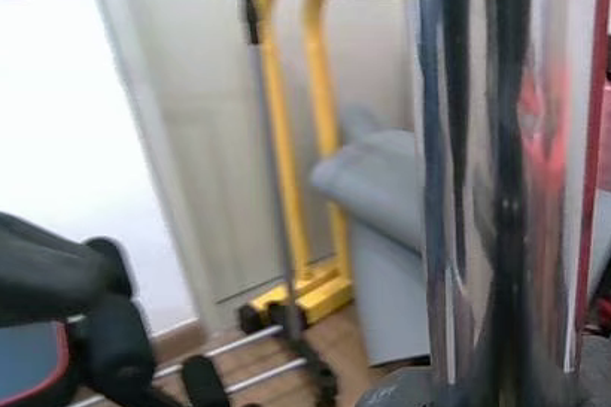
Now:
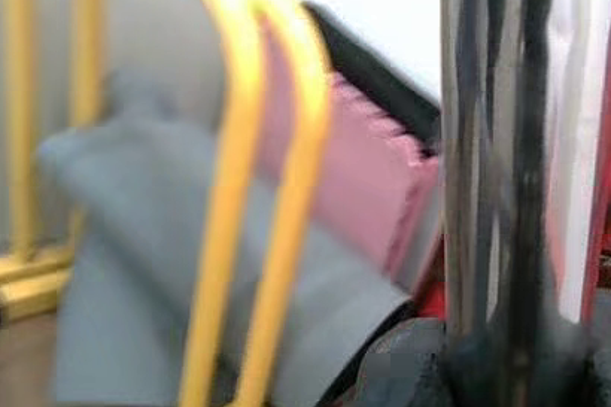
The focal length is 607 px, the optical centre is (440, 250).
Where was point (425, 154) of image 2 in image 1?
out of view
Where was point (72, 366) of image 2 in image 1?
[388, 329]
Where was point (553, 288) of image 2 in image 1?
moved
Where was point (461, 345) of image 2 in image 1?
on the gripper
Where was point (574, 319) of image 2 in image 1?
on the gripper
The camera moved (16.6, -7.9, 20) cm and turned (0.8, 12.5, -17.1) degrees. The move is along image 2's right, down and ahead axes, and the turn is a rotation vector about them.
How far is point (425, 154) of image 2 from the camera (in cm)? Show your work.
Same point in image 1: out of view, so can't triangulate
Estimated depth: about 95.4 cm
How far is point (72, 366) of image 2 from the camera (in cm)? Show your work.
Same point in image 1: (388, 329)
Lens distortion: small
With the camera's turn undone = (388, 329) rotated by (-0.8, -12.5, 17.1) degrees = (228, 301)
Parallax in x = 228 - 72 = 156 px
Pixels from centre = 228 - 440 = -212 px
Depth = (focal length * move right - pixels from centre * move ahead) / parallax = (607 * 16.6 - (-212) * 20) / 156 = (10076.2 - (-4240)) / 156 = 14316.2 / 156 = 91.8 cm
